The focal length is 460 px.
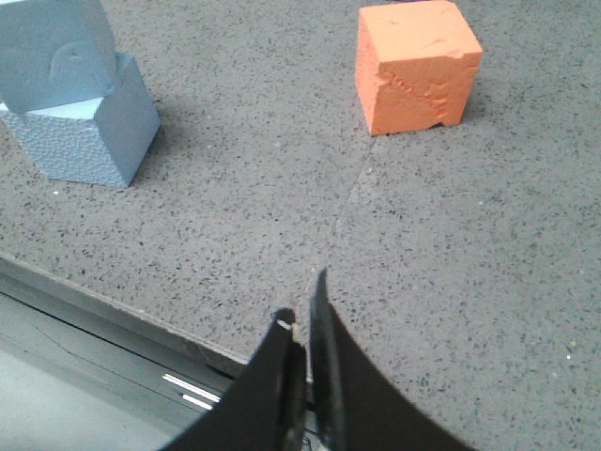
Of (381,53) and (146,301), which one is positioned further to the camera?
(381,53)

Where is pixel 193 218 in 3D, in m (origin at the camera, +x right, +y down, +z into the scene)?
(-0.064, 0.002, 0.286)

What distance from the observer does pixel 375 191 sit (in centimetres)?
29.2

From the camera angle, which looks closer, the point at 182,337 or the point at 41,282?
the point at 182,337

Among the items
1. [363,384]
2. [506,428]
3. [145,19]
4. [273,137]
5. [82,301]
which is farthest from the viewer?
[145,19]

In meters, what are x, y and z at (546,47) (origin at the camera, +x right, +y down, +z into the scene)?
(0.197, -0.132, 0.370)

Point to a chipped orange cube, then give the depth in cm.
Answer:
(415, 64), 27.6 cm

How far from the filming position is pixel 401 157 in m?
0.31

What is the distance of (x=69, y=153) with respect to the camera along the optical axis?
283 mm

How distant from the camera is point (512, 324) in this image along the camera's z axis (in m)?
0.24

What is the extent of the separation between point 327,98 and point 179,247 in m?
0.16

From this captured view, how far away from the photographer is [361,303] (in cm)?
24.8

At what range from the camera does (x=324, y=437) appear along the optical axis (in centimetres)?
8.2

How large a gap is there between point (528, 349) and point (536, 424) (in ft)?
0.11

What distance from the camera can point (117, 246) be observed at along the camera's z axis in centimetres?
27.7

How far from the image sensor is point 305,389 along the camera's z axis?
0.10 m

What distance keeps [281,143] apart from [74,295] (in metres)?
0.16

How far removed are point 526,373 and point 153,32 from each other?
0.38 m
